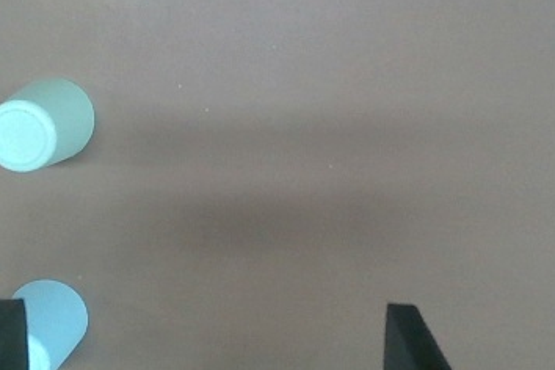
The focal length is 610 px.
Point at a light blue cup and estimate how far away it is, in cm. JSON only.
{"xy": [41, 126], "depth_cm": 46.2}
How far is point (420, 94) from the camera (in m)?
0.55
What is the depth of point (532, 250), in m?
0.56
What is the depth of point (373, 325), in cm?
57.3
